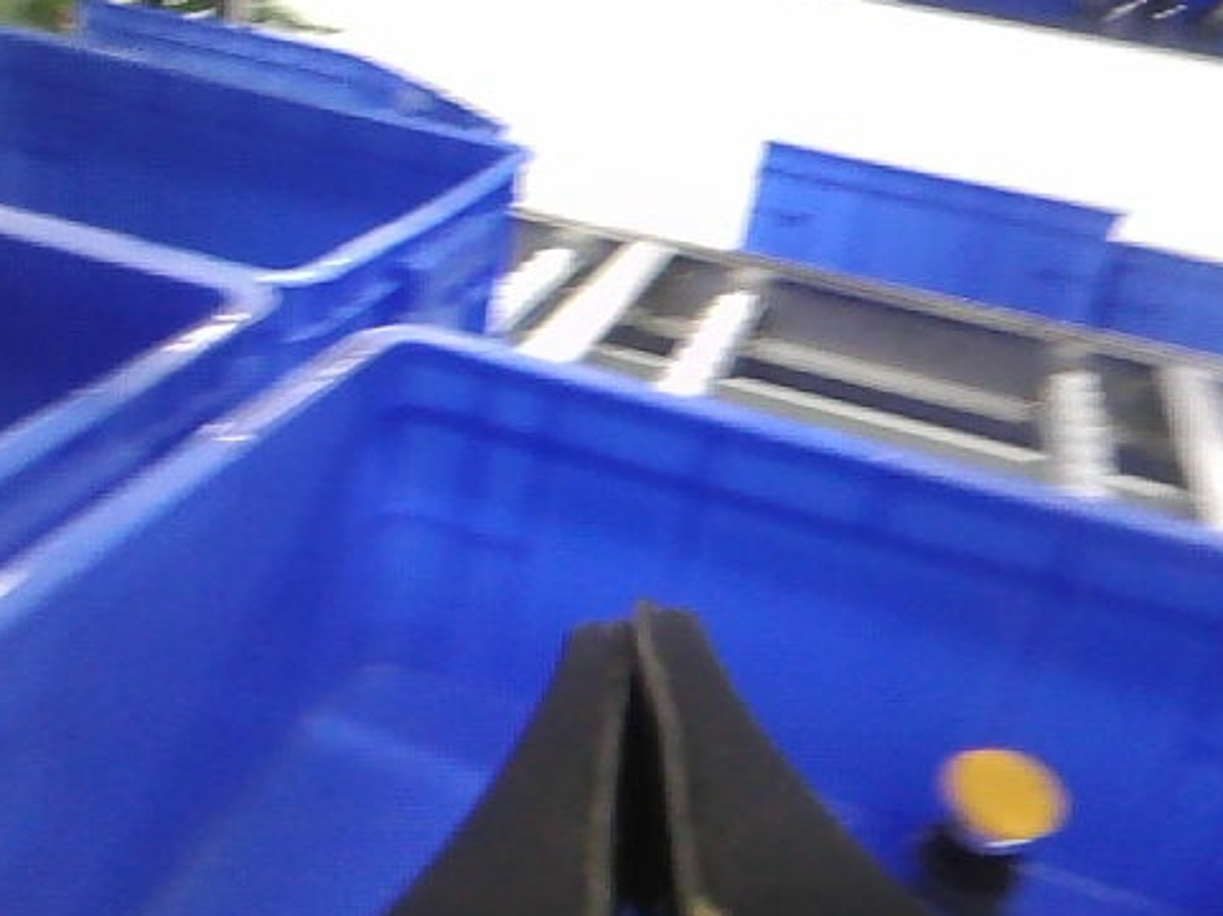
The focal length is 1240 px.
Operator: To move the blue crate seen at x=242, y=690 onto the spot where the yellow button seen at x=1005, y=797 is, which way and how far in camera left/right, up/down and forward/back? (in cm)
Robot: right 25.5, down 3.1 and back 1.6
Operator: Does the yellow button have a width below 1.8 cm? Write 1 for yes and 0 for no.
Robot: 0
